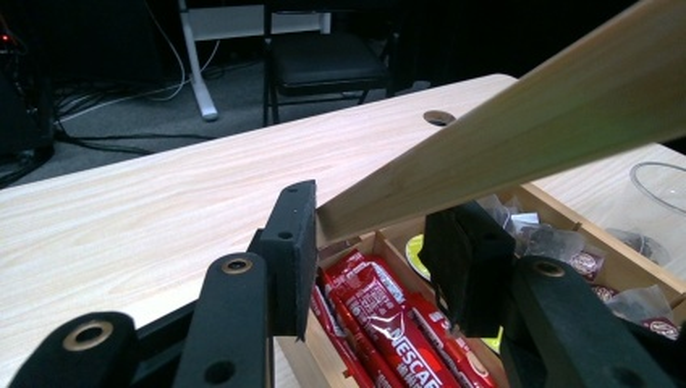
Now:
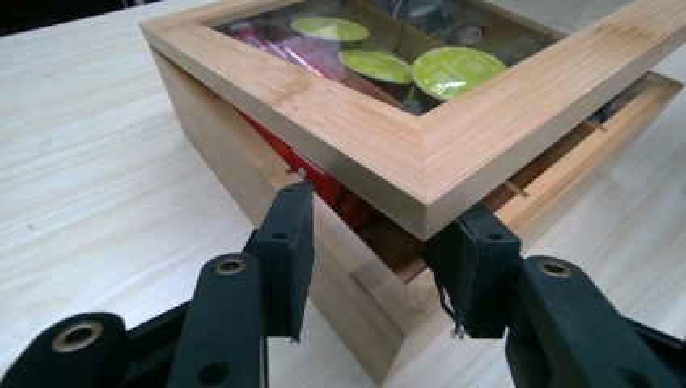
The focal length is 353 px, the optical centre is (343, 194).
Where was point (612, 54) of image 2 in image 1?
out of view
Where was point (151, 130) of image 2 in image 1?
hidden
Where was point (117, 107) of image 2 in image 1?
[200, 277]
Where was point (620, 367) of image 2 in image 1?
on the gripper
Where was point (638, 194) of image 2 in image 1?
out of view
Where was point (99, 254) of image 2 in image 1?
out of view
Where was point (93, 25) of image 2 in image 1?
[178, 159]
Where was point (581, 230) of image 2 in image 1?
out of view
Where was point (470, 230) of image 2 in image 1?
on the gripper
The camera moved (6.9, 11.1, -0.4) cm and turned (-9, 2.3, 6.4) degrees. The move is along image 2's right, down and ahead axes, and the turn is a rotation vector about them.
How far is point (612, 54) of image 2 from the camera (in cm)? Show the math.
In image 1: out of view, so can't triangulate
Depth by eye ≈ 12.5 cm
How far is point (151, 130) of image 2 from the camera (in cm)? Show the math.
In image 1: hidden, so can't triangulate
Depth by eye ≈ 27.9 cm
